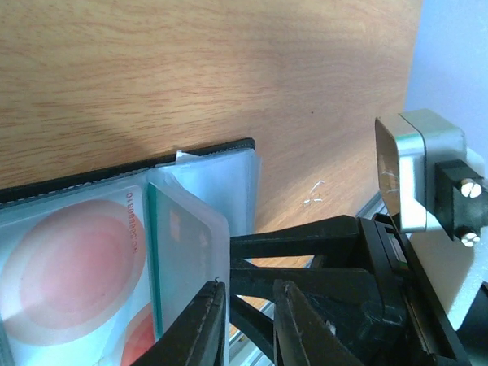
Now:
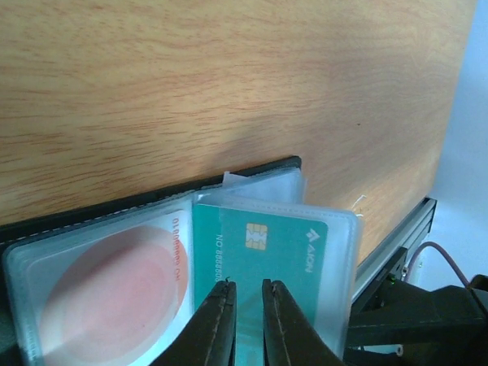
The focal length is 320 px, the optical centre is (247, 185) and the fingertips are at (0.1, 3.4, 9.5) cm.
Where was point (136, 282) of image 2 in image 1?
[93, 252]
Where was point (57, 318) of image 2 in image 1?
[14, 285]
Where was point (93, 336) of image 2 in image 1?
[53, 303]
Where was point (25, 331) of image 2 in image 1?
out of view
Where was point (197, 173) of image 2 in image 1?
[152, 152]
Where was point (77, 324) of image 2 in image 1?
[36, 292]
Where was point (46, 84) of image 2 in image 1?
out of view
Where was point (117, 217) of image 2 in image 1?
[71, 191]
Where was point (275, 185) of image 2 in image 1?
[229, 165]
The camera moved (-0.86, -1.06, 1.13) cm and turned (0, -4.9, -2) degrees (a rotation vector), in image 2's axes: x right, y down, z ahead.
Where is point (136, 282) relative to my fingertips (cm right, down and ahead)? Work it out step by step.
In image 1: (93, 252)
Lens distortion: small
Without the rotation = (93, 252) rotated by (0, 4.9, 2) degrees = (123, 245)
Shift in y = 245 - 282 = -37 px
Pixels from centre = 245 - 185 = 60 px
Depth = (focal length × move down - pixels from centre × move ahead) / shift = (320 × (-1.06) - 60 × 1.13) / (-37) = (-339.2 - 67.8) / (-37) = -407 / (-37) = 11.0 cm
Right of the camera = (x - centre x) × depth / focal length = (136 - 247) × 11.0 / 320 = -3.8 cm
Down from the camera = (y - centre y) × depth / focal length = (282 - 185) × 11.0 / 320 = 3.3 cm
From the fingertips = (right, down, depth) - fingertips = (-3.8, 3.3, 11.0) - (0.1, 3.4, 9.5) = (-3.9, -0.1, 1.5) cm
If I closed now, would that point be between the fingertips? maybe
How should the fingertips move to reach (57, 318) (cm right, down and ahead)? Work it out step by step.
In image 1: (14, 285)
Lens distortion: small
Without the rotation = (14, 285) rotated by (0, 4.9, 2) degrees = (50, 272)
Shift in y = 272 - 318 = -46 px
Pixels from centre = 272 - 185 = 87 px
Depth = (focal length × move down - pixels from centre × move ahead) / shift = (320 × (-1.06) - 87 × 1.13) / (-46) = (-339.2 - 98.31) / (-46) = -437.51 / (-46) = 9.5 cm
Right of the camera = (x - centre x) × depth / focal length = (57 - 247) × 9.5 / 320 = -5.6 cm
Down from the camera = (y - centre y) × depth / focal length = (318 - 185) × 9.5 / 320 = 3.9 cm
From the fingertips = (right, down, depth) - fingertips = (-5.6, 3.9, 9.5) - (0.1, 3.4, 9.5) = (-5.7, 0.5, 0.0) cm
If I closed now, would that point be between the fingertips? no
